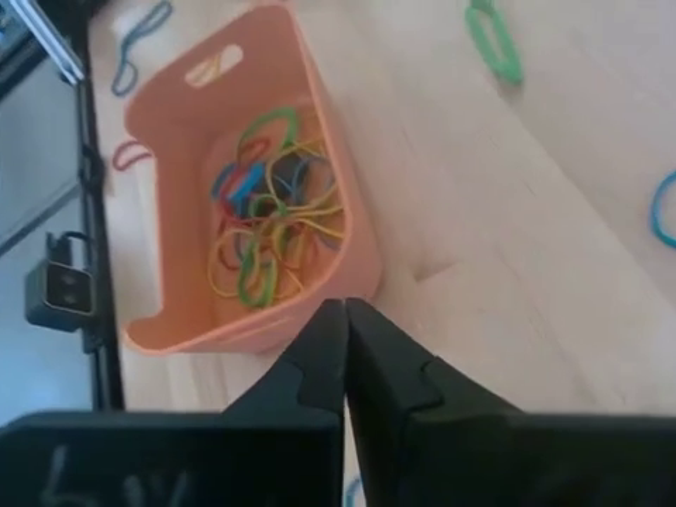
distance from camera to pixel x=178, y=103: 33.1 cm
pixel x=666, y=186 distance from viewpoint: 23.1 cm
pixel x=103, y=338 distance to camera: 35.0 cm
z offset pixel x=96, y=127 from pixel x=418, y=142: 18.1 cm
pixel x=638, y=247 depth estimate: 22.6 cm
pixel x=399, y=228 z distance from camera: 28.1 cm
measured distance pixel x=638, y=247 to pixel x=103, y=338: 35.8 cm
